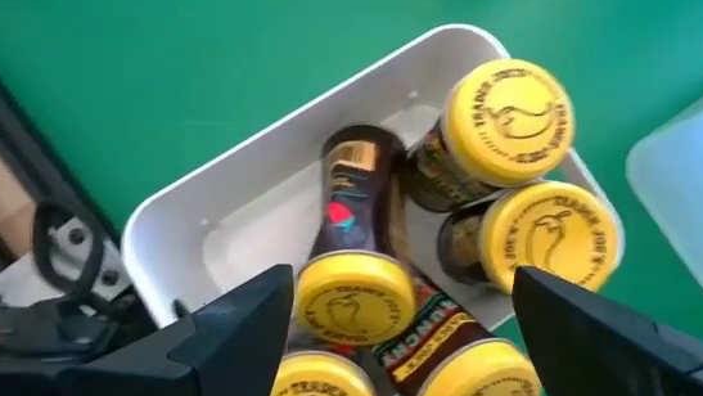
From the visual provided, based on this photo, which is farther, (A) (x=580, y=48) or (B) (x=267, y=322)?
(A) (x=580, y=48)

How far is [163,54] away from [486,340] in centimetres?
24.9

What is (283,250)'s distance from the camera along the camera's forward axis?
25.1 centimetres

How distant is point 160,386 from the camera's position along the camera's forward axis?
0.048 meters

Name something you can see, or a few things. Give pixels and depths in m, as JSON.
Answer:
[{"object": "white tray", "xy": [195, 220], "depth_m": 0.226}]

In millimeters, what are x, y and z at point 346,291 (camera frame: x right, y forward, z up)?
(-2, 148, -33)

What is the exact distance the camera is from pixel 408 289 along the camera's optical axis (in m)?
0.152

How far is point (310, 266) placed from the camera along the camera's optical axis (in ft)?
0.512

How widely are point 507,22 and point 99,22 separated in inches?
10.48

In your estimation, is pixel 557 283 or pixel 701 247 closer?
pixel 557 283

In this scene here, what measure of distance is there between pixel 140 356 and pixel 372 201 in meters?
0.127

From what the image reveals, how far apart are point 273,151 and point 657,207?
0.822 ft

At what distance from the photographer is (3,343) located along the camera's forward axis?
0.423 ft

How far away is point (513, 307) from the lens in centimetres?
9.1

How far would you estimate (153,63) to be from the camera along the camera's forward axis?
0.868ft

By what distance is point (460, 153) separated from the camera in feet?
0.510

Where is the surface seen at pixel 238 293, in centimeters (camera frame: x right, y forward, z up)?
(-2.2, 8.2, -1.9)

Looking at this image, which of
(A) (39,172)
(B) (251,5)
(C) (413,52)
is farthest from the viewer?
(B) (251,5)
